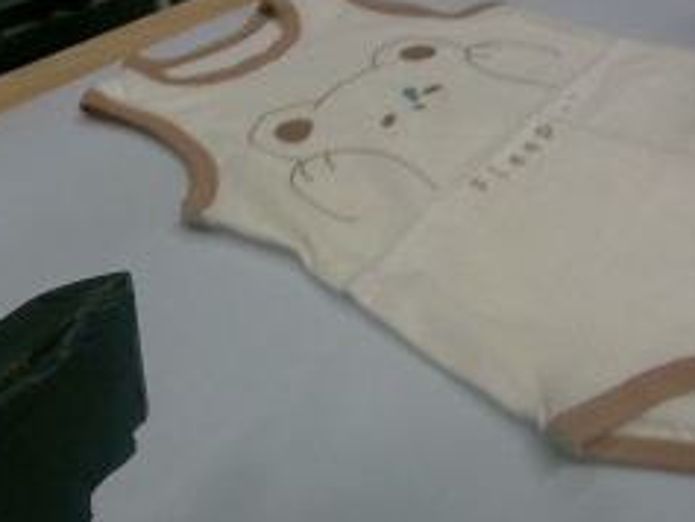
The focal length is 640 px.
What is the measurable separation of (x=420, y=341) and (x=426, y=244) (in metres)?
0.052

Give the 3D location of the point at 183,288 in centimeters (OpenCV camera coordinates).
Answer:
(-6.6, 1.2, 26.4)

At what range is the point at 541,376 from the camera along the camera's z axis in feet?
0.704

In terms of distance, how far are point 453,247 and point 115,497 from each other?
15.5cm

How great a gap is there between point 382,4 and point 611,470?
0.372 m

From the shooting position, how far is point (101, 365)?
79 millimetres

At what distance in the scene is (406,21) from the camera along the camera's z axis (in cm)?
43.8

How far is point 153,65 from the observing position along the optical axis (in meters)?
0.410

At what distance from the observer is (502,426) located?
0.203 meters

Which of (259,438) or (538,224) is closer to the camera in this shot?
(259,438)

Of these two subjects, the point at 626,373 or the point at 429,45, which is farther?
the point at 429,45

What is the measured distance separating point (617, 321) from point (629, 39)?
0.243m

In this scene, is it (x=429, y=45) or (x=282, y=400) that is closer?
(x=282, y=400)

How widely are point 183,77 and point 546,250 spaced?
0.257 metres

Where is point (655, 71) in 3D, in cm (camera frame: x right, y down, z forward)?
(17.9, -11.0, 35.7)

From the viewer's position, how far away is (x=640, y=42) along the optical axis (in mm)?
388

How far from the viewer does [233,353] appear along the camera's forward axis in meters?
0.236

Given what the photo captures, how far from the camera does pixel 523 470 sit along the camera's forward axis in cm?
19.1

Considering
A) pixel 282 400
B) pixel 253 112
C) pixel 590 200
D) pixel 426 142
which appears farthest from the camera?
pixel 253 112

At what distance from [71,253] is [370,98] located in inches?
7.01

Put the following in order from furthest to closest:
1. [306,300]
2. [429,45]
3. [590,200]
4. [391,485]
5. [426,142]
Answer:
1. [429,45]
2. [426,142]
3. [590,200]
4. [306,300]
5. [391,485]

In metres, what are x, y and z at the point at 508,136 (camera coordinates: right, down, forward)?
(0.083, -0.064, 0.322)

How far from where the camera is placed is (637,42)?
38.8 cm
